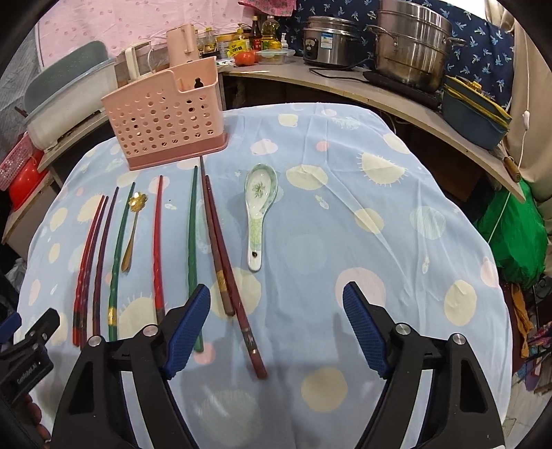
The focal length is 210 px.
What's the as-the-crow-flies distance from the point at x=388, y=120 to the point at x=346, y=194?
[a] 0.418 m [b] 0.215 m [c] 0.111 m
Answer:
[a] 0.418 m
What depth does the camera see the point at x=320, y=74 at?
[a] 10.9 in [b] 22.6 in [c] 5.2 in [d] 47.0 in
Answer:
[b] 22.6 in
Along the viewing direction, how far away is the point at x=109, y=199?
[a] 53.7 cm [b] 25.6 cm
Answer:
[b] 25.6 cm
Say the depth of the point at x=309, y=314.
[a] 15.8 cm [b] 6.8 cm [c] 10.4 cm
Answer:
[a] 15.8 cm
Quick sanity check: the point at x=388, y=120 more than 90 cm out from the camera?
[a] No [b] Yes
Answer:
[a] No
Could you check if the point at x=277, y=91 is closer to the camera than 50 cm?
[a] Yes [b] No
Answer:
[b] No
